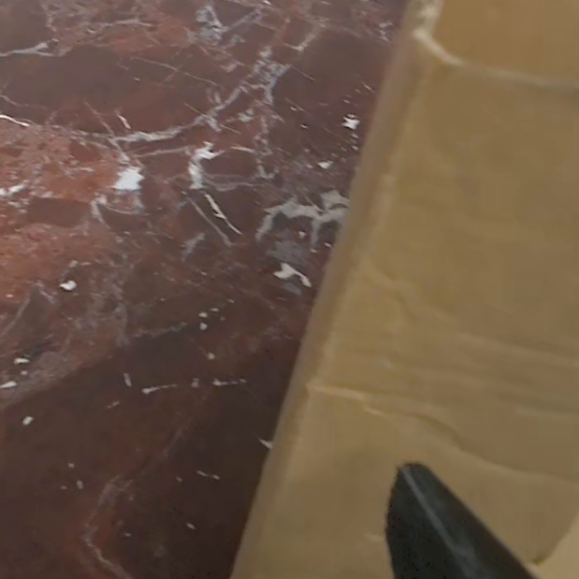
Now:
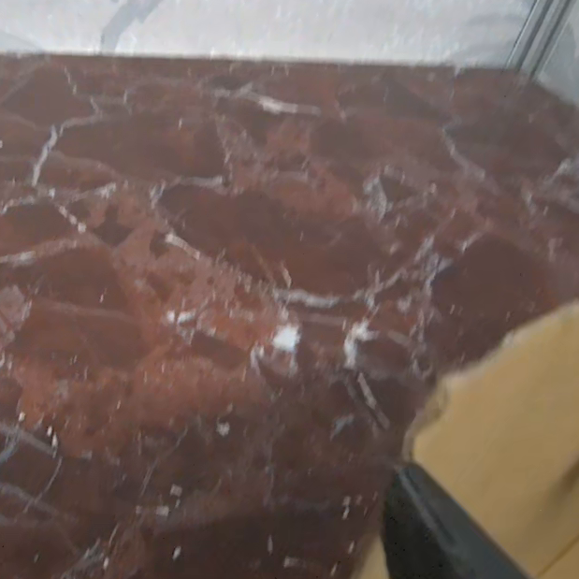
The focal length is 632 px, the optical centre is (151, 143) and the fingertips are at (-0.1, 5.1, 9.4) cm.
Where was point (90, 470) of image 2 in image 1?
out of view
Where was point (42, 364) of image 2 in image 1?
out of view
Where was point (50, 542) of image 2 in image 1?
out of view
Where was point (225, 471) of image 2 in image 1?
[74, 326]
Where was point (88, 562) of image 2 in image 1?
out of view
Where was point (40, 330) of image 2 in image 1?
out of view
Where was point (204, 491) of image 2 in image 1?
[53, 351]
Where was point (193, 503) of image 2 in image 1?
[41, 367]
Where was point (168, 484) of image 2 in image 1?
[12, 358]
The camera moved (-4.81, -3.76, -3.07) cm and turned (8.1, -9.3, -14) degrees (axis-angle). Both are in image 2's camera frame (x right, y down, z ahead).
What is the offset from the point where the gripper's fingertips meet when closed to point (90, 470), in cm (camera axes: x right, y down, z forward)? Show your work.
In image 1: out of view, so can't triangulate
Depth by eye: about 29.2 cm
Right of the camera: about -2.8 cm
Down from the camera: about 14.1 cm
From the fingertips = (right, down, depth) - fingertips = (-2.8, 14.1, 29.2) - (-0.1, 5.1, 9.4) = (-2.7, 9.0, 19.8) cm
Would the fingertips close on that exact spot? no
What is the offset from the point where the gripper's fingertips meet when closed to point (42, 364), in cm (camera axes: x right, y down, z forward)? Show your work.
In image 1: out of view, so can't triangulate
Depth by eye: about 33.5 cm
Right of the camera: about -5.8 cm
Down from the camera: about 11.0 cm
From the fingertips = (right, down, depth) - fingertips = (-5.8, 11.0, 33.5) - (-0.1, 5.1, 9.4) = (-5.7, 5.9, 24.1) cm
Would the fingertips close on that exact spot? no
